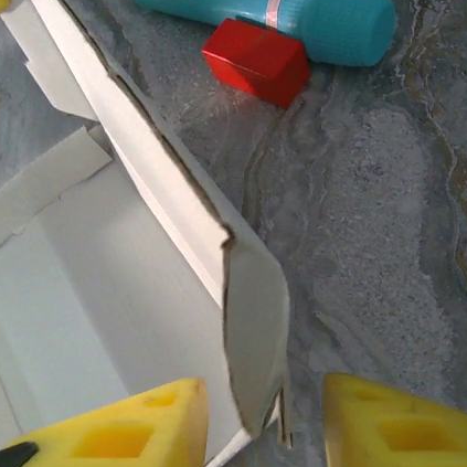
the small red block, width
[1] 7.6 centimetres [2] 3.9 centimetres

2

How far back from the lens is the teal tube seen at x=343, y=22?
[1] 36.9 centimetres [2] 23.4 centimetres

2

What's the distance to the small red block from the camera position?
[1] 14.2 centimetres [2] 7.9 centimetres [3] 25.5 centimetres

3

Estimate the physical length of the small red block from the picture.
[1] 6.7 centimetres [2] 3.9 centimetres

1

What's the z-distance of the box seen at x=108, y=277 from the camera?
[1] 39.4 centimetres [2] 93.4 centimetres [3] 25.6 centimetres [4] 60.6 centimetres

3

